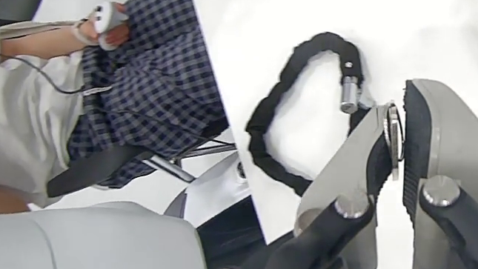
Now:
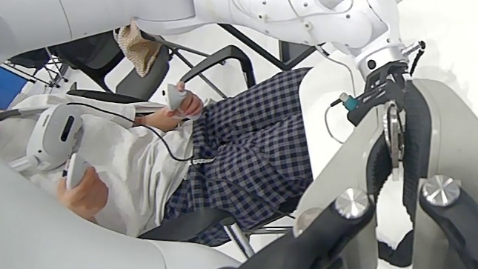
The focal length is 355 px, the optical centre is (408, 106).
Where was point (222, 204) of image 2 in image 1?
[133, 137]
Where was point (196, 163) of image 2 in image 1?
[89, 94]
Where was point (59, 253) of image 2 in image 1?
out of view
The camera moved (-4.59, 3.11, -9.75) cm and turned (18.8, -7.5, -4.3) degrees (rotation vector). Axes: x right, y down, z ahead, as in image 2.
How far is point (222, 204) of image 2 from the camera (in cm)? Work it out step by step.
In image 1: (133, 137)
Lens distortion: too large to triangulate
Depth by eye: about 82.1 cm
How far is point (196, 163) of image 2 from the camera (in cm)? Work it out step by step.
In image 1: (89, 94)
Lens distortion: too large to triangulate
Depth by eye: about 86.1 cm
